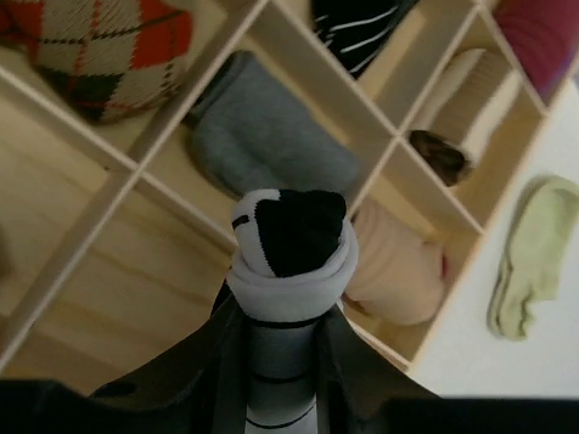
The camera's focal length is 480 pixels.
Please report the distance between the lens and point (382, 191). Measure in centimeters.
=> Depth: 33.1 cm.
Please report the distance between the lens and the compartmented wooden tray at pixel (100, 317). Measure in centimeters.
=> Depth: 25.6 cm.
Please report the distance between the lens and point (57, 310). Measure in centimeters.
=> Depth: 24.5 cm.
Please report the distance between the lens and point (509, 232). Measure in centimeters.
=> Depth: 42.8 cm.
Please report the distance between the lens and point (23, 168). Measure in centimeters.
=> Depth: 23.3 cm.
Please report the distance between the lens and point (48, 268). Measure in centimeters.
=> Depth: 23.3 cm.
